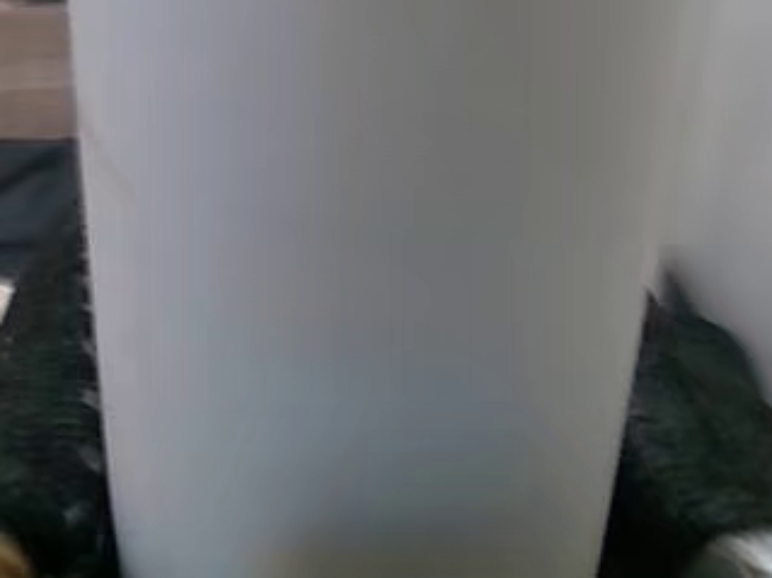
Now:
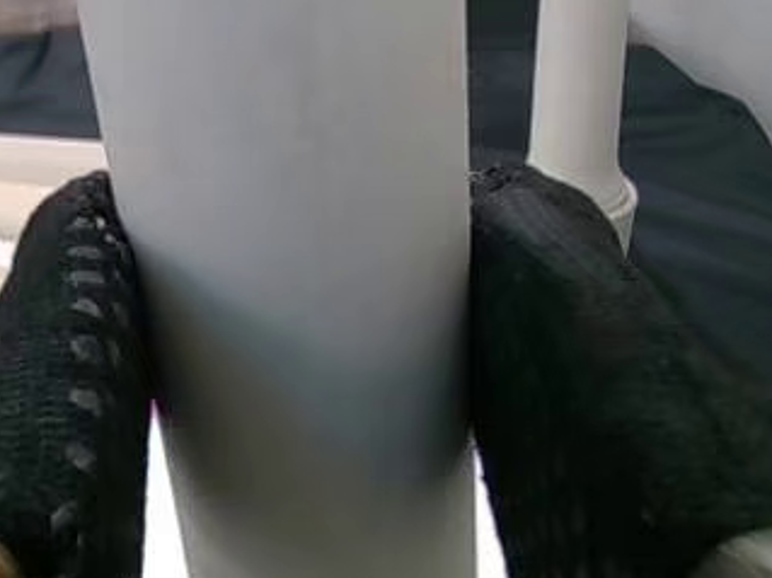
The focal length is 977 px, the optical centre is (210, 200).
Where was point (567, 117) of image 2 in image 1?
hidden
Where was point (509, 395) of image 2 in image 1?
on the gripper
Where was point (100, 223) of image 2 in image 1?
on the gripper
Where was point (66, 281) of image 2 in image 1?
on the gripper
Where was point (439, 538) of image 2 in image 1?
on the gripper
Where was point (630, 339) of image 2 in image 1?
on the gripper
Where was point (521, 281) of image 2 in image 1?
on the gripper
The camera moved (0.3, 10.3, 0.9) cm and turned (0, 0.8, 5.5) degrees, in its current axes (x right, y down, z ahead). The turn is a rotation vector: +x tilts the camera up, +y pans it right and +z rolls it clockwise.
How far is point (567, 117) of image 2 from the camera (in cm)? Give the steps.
Match in image 1: hidden, so can't triangulate
Estimated depth ~ 42.7 cm
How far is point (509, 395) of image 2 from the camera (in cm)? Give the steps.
Match in image 1: it moves with the camera, so can't triangulate
Estimated depth ~ 7.6 cm
